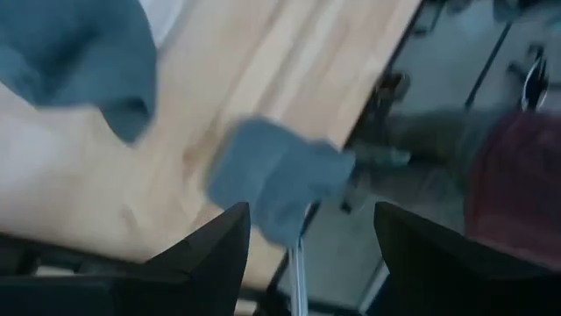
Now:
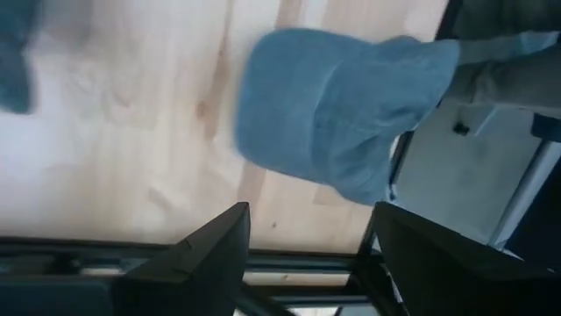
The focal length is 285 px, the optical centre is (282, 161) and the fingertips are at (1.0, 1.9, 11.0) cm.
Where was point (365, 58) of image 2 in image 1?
[303, 151]
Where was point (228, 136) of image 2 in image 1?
[199, 180]
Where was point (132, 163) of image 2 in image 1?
[118, 184]
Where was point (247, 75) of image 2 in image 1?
[228, 142]
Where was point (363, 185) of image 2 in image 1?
[284, 234]
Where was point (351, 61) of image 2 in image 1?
[294, 151]
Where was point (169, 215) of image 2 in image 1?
[131, 233]
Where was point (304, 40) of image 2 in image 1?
[270, 131]
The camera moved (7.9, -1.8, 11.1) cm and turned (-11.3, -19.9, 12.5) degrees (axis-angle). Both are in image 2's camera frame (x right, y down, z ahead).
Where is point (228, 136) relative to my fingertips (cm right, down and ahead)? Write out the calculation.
Same point in image 1: (199, 180)
Lens distortion: small
Without the rotation = (199, 180) rotated by (11.3, 19.9, -12.5) degrees = (299, 130)
Disparity in x = 299 - 228 = 71 px
Pixels from centre = 299 - 282 = 17 px
Depth = (focal length * move right - pixels from centre * move ahead) / disparity = (285 * 7.9 - 17 * 11.1) / 71 = (2251.5 - 188.7) / 71 = 2062.8 / 71 = 29.1 cm
Right of the camera = (x - centre x) * depth / focal length = (228 - 282) * 29.1 / 285 = -5.5 cm
Down from the camera = (y - centre y) * depth / focal length = (136 - 161) * 29.1 / 285 = -2.6 cm
From the fingertips = (right, down, depth) - fingertips = (-5.5, -2.6, 29.1) - (1.0, 1.9, 11.0) = (-6.5, -4.5, 18.1) cm
Would the fingertips close on that exact spot? no
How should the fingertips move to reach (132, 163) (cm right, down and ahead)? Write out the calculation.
Same point in image 1: (118, 184)
Lens distortion: small
Without the rotation = (118, 184) rotated by (11.3, 19.9, -12.5) degrees = (234, 149)
Disparity in x = 234 - 132 = 102 px
Pixels from centre = 234 - 282 = -48 px
Depth = (focal length * move right - pixels from centre * move ahead) / disparity = (285 * 7.9 - (-48) * 11.1) / 102 = (2251.5 - (-532.8)) / 102 = 2784.3 / 102 = 27.3 cm
Right of the camera = (x - centre x) * depth / focal length = (132 - 282) * 27.3 / 285 = -14.4 cm
Down from the camera = (y - centre y) * depth / focal length = (163 - 161) * 27.3 / 285 = 0.2 cm
From the fingertips = (right, down, depth) - fingertips = (-14.4, 0.2, 27.3) - (1.0, 1.9, 11.0) = (-15.4, -1.7, 16.3) cm
Would the fingertips close on that exact spot? no
